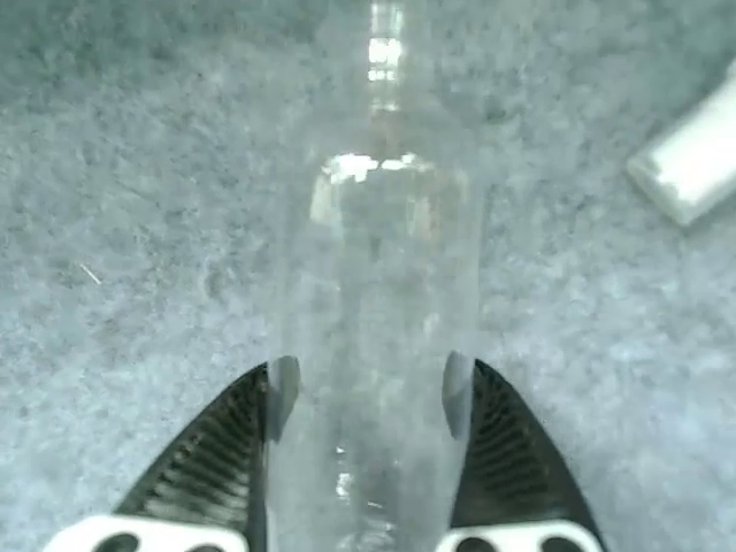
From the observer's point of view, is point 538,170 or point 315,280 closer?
point 538,170

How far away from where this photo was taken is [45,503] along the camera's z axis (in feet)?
0.52

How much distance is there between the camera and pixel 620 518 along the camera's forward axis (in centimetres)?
12.4

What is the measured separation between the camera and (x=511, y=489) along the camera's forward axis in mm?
102

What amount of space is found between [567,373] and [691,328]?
0.03 metres

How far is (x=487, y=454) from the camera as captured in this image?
0.11 m

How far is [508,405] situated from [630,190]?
0.181 ft

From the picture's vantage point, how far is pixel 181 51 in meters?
0.13

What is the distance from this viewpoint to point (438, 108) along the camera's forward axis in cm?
12.2

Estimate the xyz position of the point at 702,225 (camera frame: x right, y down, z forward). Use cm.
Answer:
(6.8, -1.1, 11.1)

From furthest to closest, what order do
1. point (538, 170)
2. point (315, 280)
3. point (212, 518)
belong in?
point (315, 280), point (538, 170), point (212, 518)

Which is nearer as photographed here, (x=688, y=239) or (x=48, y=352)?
(x=688, y=239)

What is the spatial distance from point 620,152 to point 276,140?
3.11 inches

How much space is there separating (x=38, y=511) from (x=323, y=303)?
113 mm

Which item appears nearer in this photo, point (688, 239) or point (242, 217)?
point (688, 239)

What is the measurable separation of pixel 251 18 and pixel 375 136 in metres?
0.04

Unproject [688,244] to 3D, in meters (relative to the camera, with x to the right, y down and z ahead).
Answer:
(0.066, -0.007, 0.112)

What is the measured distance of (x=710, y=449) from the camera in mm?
117

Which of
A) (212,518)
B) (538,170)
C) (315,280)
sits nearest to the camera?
(212,518)

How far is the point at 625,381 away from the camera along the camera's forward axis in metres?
0.12

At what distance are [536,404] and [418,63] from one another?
84 mm

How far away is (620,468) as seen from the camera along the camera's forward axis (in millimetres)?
122

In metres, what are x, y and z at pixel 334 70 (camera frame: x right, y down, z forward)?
(-0.011, -0.048, 0.122)
